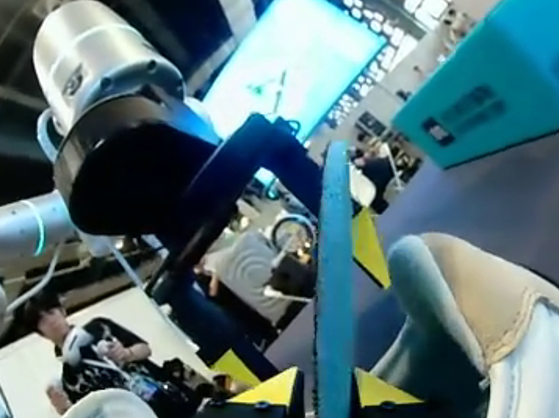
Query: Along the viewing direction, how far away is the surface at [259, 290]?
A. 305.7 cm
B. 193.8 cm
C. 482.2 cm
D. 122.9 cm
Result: A
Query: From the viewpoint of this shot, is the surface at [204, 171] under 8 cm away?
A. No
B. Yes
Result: A
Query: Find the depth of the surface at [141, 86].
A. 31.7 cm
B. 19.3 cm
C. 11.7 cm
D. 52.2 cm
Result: B
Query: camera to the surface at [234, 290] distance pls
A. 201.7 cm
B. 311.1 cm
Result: B
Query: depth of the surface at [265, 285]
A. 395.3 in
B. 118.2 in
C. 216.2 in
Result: B
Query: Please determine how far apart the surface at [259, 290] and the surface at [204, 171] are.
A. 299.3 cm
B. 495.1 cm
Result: A
